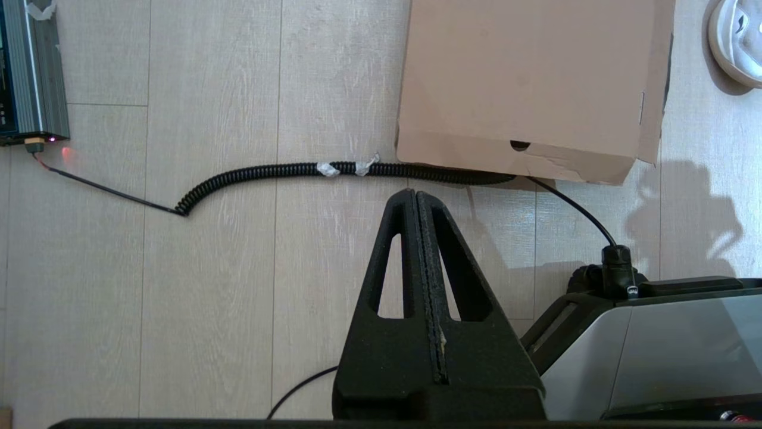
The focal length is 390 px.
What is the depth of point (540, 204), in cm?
61.5
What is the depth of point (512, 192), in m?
0.614
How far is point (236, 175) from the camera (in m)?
0.594
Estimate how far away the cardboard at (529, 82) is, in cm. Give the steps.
True size ≈ 35.0 cm
Endpoints: (404, 71), (665, 94)
Size in the image = √((665 - 404)² + (94 - 71)²) = 262 px
Distance = focal length × true size / size in the image = 390 × 35.0 / 262 = 52.1 cm
